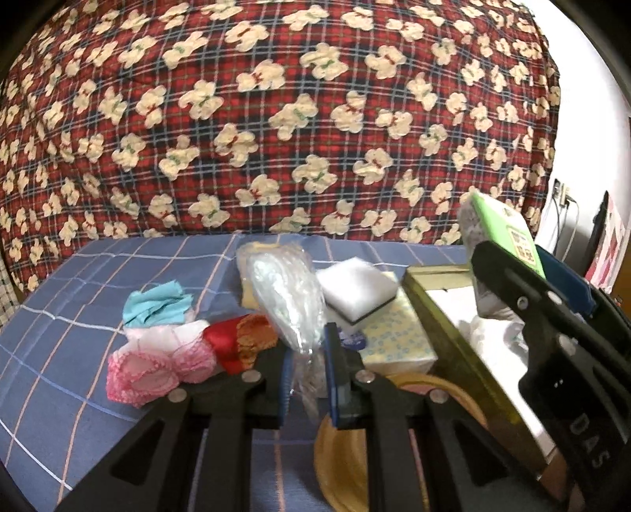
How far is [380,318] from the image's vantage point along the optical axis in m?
0.188

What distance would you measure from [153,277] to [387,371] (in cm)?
32.2

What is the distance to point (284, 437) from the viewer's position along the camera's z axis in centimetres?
14.4

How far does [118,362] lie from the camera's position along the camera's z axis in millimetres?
123

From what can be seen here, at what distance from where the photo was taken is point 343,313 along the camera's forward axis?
0.168m

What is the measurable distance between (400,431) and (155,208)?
48.7 centimetres

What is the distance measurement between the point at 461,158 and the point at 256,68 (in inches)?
17.56

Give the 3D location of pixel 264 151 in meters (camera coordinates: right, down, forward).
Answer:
(-0.073, -0.194, 0.357)

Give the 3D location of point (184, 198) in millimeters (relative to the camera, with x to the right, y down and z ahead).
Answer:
(-223, -127, 380)

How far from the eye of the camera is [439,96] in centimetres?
33.1

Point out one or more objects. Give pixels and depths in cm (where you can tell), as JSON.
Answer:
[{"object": "clear plastic bag", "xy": [286, 299]}, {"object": "blue checked cloth", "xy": [79, 299]}, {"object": "white sponge", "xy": [357, 291], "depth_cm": 17.6}, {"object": "yellow-patterned tissue pack", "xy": [394, 339], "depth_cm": 17.0}]

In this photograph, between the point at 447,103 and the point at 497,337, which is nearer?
the point at 497,337

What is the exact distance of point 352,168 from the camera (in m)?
0.397

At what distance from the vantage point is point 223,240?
0.417 metres

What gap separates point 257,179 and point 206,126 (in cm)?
12.8

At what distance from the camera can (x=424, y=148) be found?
1.279ft

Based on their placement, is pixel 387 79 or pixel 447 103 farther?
pixel 447 103
